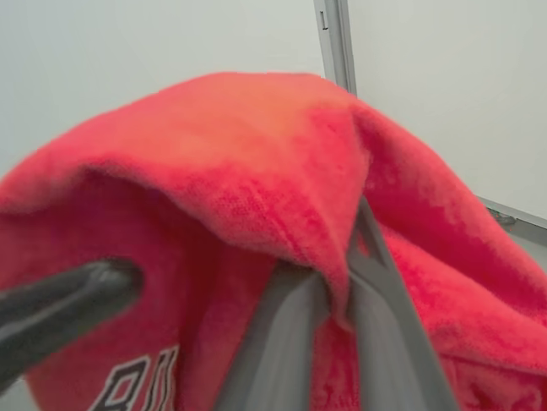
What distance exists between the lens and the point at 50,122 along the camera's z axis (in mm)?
617

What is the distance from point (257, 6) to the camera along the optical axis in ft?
2.403

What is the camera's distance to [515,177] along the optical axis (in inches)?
30.09

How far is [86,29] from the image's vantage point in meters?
0.608

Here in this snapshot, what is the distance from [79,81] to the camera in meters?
0.623

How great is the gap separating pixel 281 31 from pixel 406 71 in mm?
288

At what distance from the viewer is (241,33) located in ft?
2.403

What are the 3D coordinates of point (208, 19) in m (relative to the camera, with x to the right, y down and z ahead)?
(-0.107, -0.311, 0.694)

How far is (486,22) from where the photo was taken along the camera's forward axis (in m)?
0.670

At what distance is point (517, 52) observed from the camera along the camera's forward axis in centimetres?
65.1

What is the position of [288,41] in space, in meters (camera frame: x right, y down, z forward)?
(0.030, -0.318, 0.790)

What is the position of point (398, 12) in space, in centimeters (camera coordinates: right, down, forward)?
(25.5, -39.6, 80.7)

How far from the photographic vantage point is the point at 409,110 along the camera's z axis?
0.903m

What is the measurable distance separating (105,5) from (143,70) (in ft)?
0.333

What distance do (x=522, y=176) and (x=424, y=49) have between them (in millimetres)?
321
